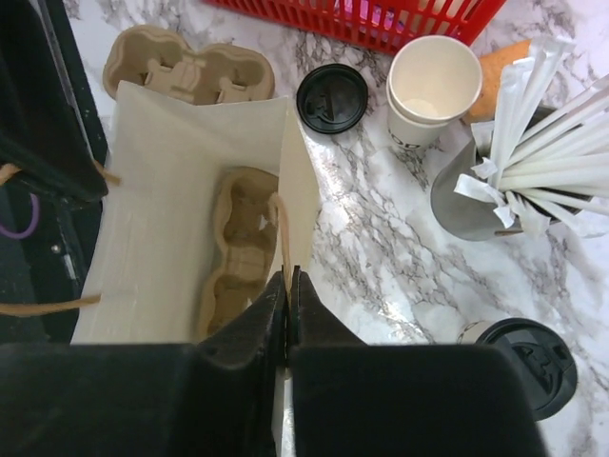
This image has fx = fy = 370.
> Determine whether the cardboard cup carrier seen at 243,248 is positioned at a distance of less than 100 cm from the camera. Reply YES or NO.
YES
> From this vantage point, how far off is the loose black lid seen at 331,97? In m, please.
0.487
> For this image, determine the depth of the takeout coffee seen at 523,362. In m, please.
0.332
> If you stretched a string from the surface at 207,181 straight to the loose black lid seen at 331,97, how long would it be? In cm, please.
21.3
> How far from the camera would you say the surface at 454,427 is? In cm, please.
3.0
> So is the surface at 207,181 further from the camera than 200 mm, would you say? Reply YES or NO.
YES
